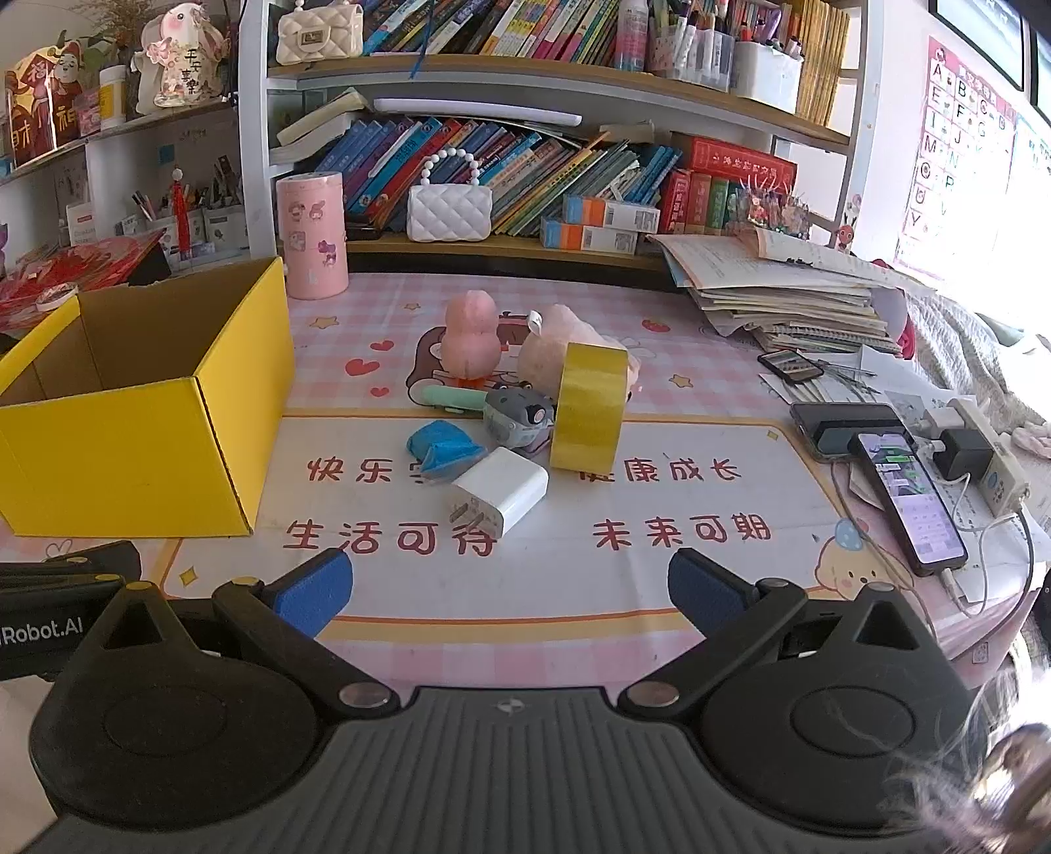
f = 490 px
Turn this picture upside down. Is the phone then on the left or right of the grey toy?
Answer:
left
Which horizontal direction in the image must a gripper holding the white charger go to deliver it to the phone, left or right?
Answer:
right
